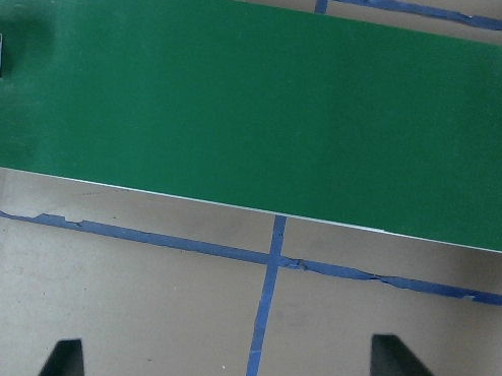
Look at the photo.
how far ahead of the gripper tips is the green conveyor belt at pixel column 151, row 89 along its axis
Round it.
approx. 20 cm
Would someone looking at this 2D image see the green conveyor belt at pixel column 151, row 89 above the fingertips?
yes
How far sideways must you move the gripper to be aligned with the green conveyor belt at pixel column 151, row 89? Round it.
left: 4 cm
